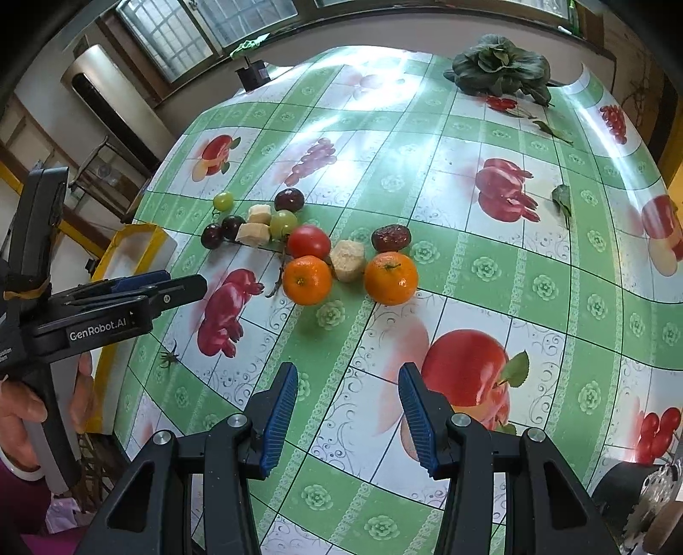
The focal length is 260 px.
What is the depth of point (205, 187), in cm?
33.2
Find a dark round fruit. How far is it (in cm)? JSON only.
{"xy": [290, 199], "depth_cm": 22.9}
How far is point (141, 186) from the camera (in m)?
1.299
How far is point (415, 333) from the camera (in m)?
0.172
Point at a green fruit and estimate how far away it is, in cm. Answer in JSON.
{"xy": [224, 201], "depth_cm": 28.0}
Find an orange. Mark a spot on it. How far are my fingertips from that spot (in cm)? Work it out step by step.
Where the fingertips would meet: pixel (345, 375), depth: about 12.9 cm
Orange: pixel (389, 272), depth: about 16.1 cm
Ahead = object depth - fingertip depth = 16.1 - 12.9 = 3.2 cm
Right of the fingertips: about 2.8 cm
Down from the fingertips: about -5.5 cm
Distance = sqrt(ahead^2 + right^2 + down^2) = sqrt(3.2^2 + 2.8^2 + (-5.5)^2) = 7.0 cm
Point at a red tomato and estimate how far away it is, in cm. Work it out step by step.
Position in the image: (307, 239)
Edge pixels: (288, 240), (330, 242)
Apparent span = sqrt((330 - 288)^2 + (242 - 240)^2) = 42 px
True span: about 3.4 cm
Depth = focal length * true span / apparent span = 260 * 3.4 / 42 = 21.0 cm
